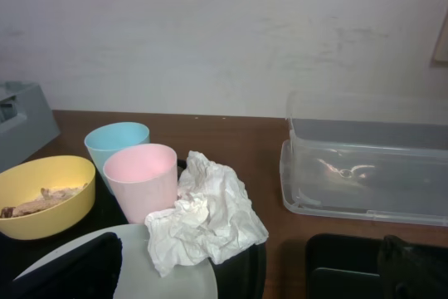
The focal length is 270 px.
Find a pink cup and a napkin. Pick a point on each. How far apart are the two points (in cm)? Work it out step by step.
Pink cup: at (140, 167), depth ≈ 32.7 cm
Napkin: at (212, 227), depth ≈ 26.4 cm
Difference across the image ≈ 11.0 cm
Depth difference = 32.7 − 26.4 = 6.3 cm
Total distance = √(difference across the image² + depth difference²) = √(11.0² + 6.3²) = 12.7 cm
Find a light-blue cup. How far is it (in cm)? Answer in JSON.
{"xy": [120, 135], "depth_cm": 37.4}
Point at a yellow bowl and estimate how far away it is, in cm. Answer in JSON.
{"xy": [60, 171], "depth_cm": 36.6}
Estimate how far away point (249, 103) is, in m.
0.614
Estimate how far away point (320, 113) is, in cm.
46.1
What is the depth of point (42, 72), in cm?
60.7
